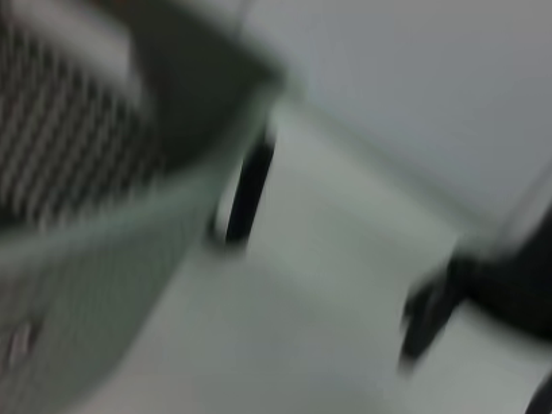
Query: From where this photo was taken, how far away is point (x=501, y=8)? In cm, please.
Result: Close to 85.3 centimetres.
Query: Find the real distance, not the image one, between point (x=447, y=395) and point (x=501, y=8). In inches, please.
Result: That's roughly 16.7 inches.
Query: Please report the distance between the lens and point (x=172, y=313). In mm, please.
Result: It's 551 millimetres away.
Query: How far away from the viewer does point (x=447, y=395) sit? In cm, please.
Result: 63.5 centimetres.
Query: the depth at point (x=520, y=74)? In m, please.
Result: 0.861 metres.
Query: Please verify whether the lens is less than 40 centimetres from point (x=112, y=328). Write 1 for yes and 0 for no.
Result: 1
